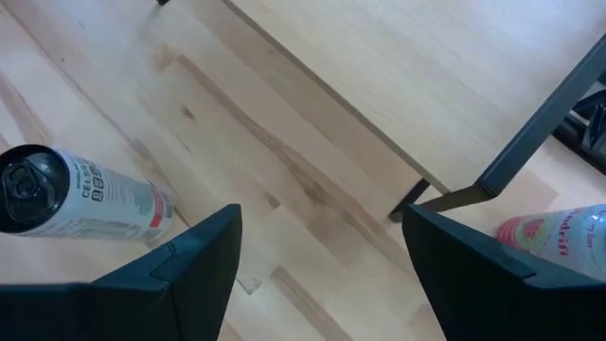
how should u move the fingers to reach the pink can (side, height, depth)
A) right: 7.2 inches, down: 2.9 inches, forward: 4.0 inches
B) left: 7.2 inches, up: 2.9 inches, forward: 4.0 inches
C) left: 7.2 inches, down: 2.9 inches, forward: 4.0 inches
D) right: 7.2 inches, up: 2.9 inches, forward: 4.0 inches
A) right: 7.2 inches, down: 2.9 inches, forward: 4.0 inches

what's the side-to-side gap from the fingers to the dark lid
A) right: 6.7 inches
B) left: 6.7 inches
B) left: 6.7 inches

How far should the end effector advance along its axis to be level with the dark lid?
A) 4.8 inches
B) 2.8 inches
B) 2.8 inches

